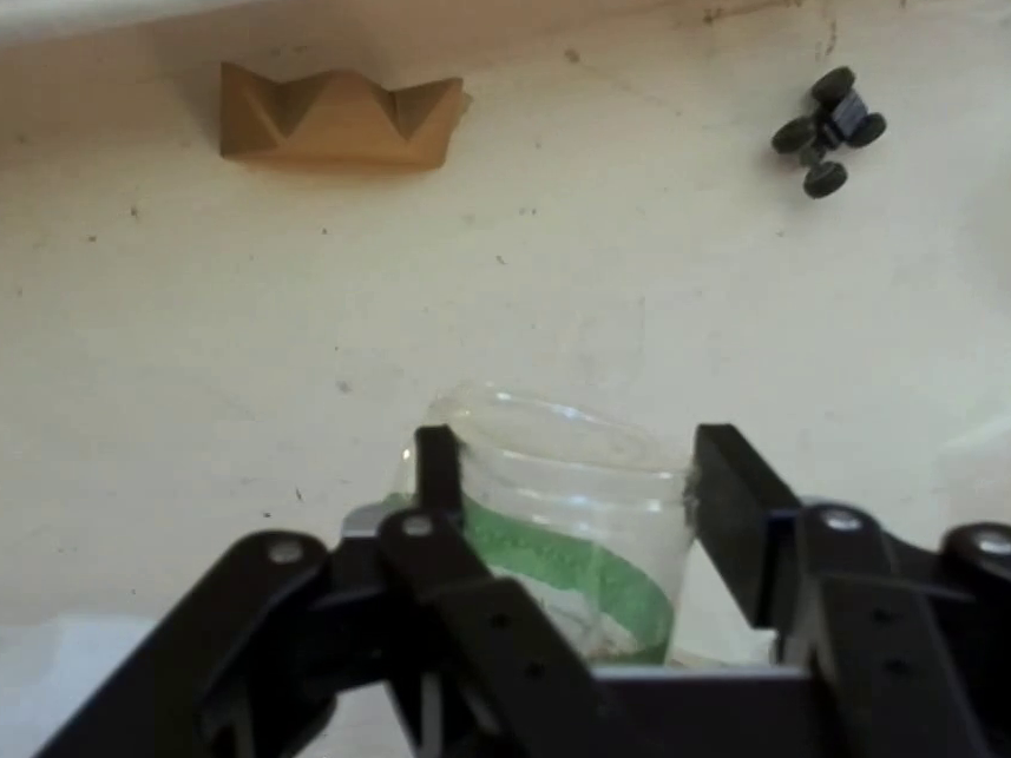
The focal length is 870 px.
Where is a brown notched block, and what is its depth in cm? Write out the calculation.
Position in the image: (321, 123)
Edges: (221, 113), (454, 126)
Size in pixels = sqrt((454 - 221)^2 + (126 - 113)^2) = 233 px
True size ≈ 6.5 cm
Distance = focal length * true size / size in pixels = 870 * 6.5 / 233 = 24.3 cm
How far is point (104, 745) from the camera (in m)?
0.08
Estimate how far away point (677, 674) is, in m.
0.10
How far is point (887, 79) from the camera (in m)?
0.30
